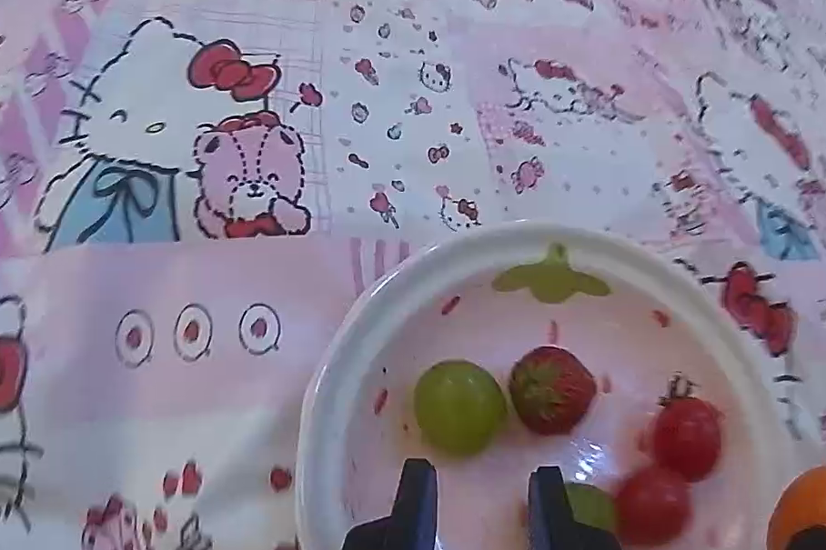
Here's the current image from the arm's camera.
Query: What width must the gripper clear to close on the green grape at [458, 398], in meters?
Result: 0.031
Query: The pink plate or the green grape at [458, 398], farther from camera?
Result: pink plate
